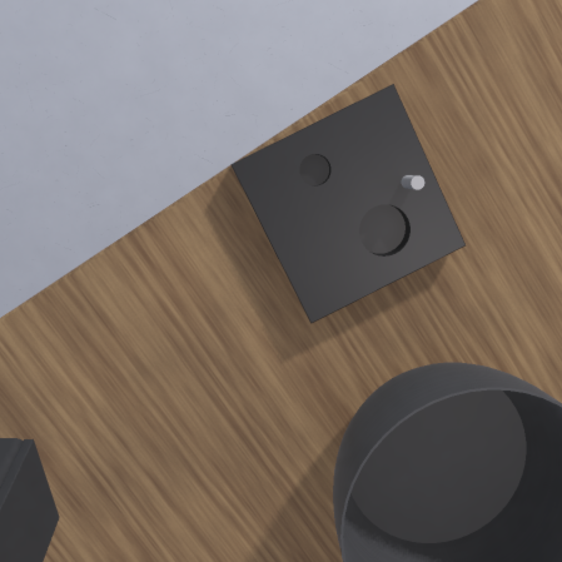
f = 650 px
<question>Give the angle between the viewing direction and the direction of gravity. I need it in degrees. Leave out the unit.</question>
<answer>10</answer>
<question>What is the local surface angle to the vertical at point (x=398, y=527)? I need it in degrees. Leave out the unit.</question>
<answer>90</answer>
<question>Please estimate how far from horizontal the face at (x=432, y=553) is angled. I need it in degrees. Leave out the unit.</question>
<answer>67</answer>
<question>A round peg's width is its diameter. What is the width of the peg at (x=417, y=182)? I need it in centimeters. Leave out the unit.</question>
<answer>0.6</answer>
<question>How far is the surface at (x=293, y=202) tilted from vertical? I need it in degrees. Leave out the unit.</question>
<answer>90</answer>
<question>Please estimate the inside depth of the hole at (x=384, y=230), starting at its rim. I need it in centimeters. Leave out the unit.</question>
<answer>1.0</answer>
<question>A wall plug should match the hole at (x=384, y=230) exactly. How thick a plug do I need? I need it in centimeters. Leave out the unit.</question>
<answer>2.4</answer>
